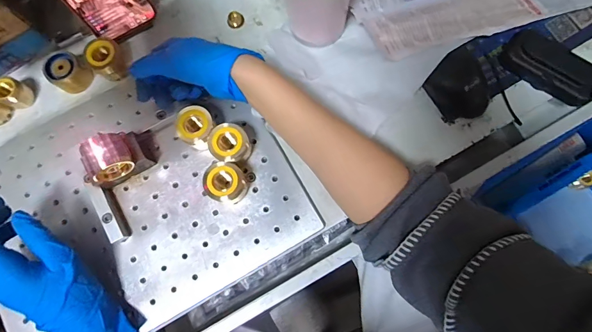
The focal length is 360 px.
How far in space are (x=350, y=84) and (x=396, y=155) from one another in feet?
0.321

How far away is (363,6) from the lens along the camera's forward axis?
41.7 cm

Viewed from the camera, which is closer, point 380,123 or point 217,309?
point 380,123

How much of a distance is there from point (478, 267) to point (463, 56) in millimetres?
232

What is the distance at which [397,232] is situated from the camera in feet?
1.044

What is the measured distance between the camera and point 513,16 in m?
0.417

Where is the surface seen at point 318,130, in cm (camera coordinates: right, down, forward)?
(2.2, -3.4, 35.1)

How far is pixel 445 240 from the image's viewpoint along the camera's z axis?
0.975 feet

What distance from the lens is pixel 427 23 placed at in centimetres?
41.1

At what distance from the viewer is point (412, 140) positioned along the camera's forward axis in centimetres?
40.8

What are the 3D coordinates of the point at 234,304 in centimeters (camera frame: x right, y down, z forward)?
(-7.5, 17.0, 44.8)

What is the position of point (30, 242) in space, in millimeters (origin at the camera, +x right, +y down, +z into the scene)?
(-241, 69, 339)

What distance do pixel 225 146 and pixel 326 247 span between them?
0.178 m

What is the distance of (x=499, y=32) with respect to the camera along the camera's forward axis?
0.410m

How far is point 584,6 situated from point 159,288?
1.964ft

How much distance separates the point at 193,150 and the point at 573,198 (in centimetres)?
70.9

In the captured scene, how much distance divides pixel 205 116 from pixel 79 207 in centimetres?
17.7

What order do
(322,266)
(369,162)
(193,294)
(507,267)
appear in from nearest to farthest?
(507,267)
(369,162)
(193,294)
(322,266)

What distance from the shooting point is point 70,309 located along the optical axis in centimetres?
34.4

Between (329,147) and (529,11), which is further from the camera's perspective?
(529,11)

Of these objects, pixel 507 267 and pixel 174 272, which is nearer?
pixel 507 267

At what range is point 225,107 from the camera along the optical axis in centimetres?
42.9

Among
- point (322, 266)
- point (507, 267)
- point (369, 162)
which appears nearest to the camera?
point (507, 267)
